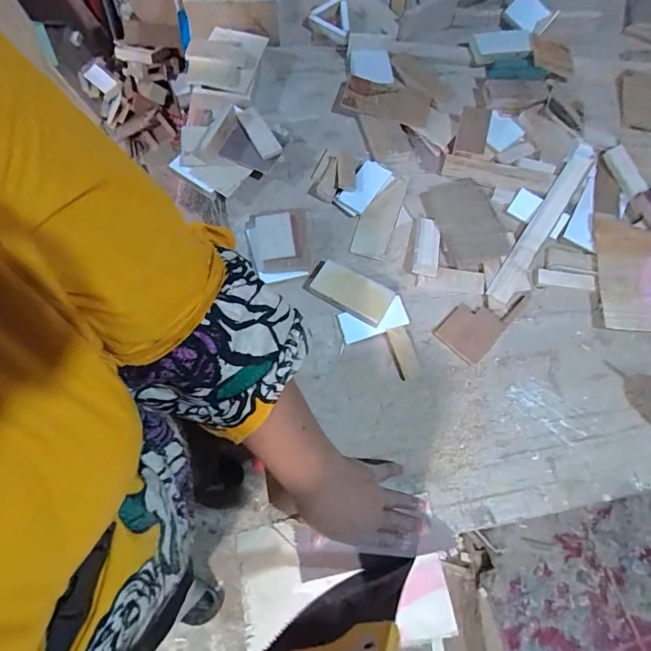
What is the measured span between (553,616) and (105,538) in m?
1.059

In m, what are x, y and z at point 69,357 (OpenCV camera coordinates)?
(-0.113, 0.014, 0.185)

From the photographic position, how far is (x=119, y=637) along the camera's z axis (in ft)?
0.893

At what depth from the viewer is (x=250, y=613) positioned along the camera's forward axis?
43.3cm

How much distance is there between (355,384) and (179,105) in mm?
1277

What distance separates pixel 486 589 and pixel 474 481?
0.658 metres

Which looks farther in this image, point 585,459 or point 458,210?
point 458,210

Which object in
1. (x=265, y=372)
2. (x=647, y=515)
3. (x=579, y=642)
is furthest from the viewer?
(x=647, y=515)

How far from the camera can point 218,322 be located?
0.876 feet

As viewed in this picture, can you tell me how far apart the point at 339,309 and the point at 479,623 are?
0.892m

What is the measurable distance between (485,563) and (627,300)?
0.771 m

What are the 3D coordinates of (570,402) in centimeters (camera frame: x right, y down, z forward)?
(30.8, 9.6, 53.1)

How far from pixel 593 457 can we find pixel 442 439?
0.183m

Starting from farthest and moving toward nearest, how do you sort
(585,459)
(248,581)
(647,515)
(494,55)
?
(647,515) > (494,55) > (585,459) > (248,581)

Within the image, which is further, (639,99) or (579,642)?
(579,642)

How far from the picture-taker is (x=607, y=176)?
2.060 ft

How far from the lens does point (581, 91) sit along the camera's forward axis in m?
0.708

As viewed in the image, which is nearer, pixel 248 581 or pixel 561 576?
pixel 248 581

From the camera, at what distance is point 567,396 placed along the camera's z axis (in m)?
0.534

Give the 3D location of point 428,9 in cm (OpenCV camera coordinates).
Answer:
(16.9, -51.9, 69.1)

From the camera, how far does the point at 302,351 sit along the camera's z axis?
0.333 metres

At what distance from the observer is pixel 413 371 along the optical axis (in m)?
0.538

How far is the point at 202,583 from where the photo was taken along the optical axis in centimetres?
104.0
